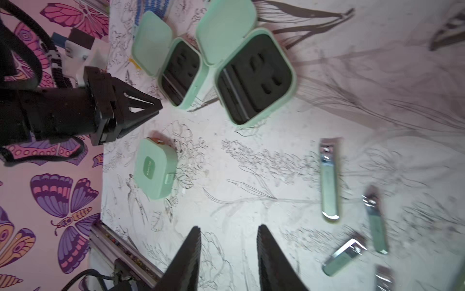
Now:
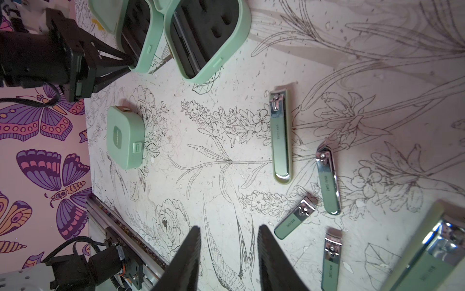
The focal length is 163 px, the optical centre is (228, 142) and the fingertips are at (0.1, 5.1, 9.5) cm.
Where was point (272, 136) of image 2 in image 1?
[320, 180]
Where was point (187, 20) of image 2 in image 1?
[236, 75]
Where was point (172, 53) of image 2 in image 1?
[219, 99]
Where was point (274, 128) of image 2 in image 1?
[324, 174]
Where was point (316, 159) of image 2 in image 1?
[366, 203]
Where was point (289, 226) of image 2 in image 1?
[338, 263]
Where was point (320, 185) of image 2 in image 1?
[369, 227]
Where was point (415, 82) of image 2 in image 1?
[445, 149]
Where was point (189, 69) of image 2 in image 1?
[236, 115]
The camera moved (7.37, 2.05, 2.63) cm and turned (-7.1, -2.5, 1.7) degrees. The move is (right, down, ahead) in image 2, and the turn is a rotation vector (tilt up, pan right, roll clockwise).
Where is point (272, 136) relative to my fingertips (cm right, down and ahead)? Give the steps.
Same point in image 1: (320, 180)
Lens distortion: small
Without the rotation = (320, 180) rotated by (7.1, 2.5, -1.7) degrees = (328, 157)
Disparity in x = 328 - 272 = 56 px
Pixels from centre = 328 - 228 = 100 px
Depth = (focal length * move right - pixels from centre * move ahead) / disparity = (163 * 7.37 - 100 * 2.63) / 56 = (1201.31 - 263) / 56 = 938.31 / 56 = 16.8 cm
Right of the camera: about 4.4 cm
Down from the camera: about -0.5 cm
From the fingertips = (right, down, depth) - fingertips = (4.4, -0.5, 16.8) - (0.1, 5.1, 9.5) = (4.3, -5.6, 7.3) cm
Between the fingers? no
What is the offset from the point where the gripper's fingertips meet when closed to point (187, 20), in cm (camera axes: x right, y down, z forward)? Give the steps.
Same point in image 1: (236, 75)
Lens distortion: small
Without the rotation = (236, 75) rotated by (7.1, 2.5, -1.7) degrees = (241, 49)
Disparity in x = 241 - 187 = 54 px
Pixels from centre = 241 - 228 = 13 px
Depth = (focal length * move right - pixels from centre * move ahead) / disparity = (163 * 7.37 - 13 * 2.63) / 54 = (1201.31 - 34.19) / 54 = 1167.12 / 54 = 21.6 cm
Right of the camera: about -5.6 cm
Down from the camera: about -15.0 cm
From the fingertips = (right, down, depth) - fingertips = (-5.6, -15.0, 21.6) - (0.1, 5.1, 9.5) = (-5.7, -20.1, 12.1) cm
Between the fingers? no
